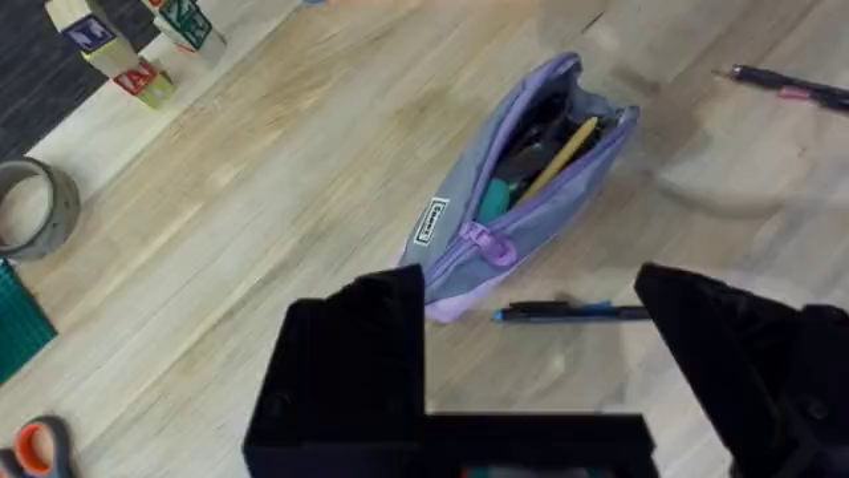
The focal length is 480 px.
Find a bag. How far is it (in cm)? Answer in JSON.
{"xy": [475, 237], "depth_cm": 31.9}
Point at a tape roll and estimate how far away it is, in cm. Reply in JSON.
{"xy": [57, 223], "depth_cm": 44.2}
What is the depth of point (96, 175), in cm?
46.9
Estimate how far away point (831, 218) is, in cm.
39.4
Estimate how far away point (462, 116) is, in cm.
44.4
